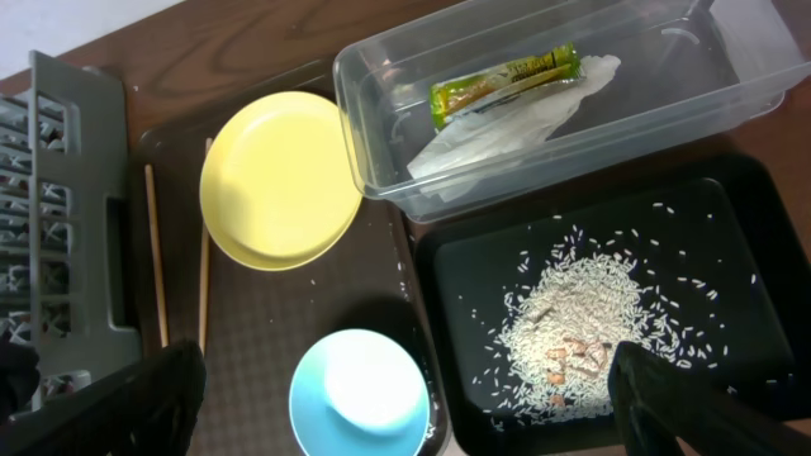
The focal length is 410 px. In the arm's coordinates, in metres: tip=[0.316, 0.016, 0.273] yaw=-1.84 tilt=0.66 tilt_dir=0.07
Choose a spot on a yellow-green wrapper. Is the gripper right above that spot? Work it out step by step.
Yellow-green wrapper: at (513, 76)
Spot straight below the gripper: (482, 325)
Gap right in the image: about 0.036 m
Gap up in the image: about 0.216 m
Image right, in the arm's axes = (cos(yaw), sin(yaw)) = (cos(-1.84), sin(-1.84)) = (-0.266, -0.964)
Image up, in the arm's axes = (-sin(yaw), cos(yaw)) = (0.964, -0.266)
Move = gap right * image right + gap up * image up = 0.036 * (-0.266, -0.964) + 0.216 * (0.964, -0.266) = (0.199, -0.092) m
Goal = tip + move = (0.316, 0.016) + (0.199, -0.092) = (0.515, -0.076) m
Distance to move = sqrt(0.199^2 + (-0.092)^2) = 0.219 m
Lined up (within 0.02 m)? 0.219 >= 0.02, so no
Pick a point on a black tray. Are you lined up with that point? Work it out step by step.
Black tray: at (722, 188)
Spot straight below the gripper: (482, 325)
Gap right in the image: about 0.196 m
Gap up in the image: about 0.112 m
Image right, in the arm's axes = (cos(yaw), sin(yaw)) = (cos(-1.84), sin(-1.84)) = (-0.266, -0.964)
Image up, in the arm's axes = (-sin(yaw), cos(yaw)) = (0.964, -0.266)
Move = gap right * image right + gap up * image up = 0.196 * (-0.266, -0.964) + 0.112 * (0.964, -0.266) = (0.056, -0.219) m
Goal = tip + move = (0.316, 0.016) + (0.056, -0.219) = (0.372, -0.203) m
Distance to move = sqrt(0.056^2 + (-0.219)^2) = 0.226 m
Lined up (within 0.02 m)? 0.226 >= 0.02, so no
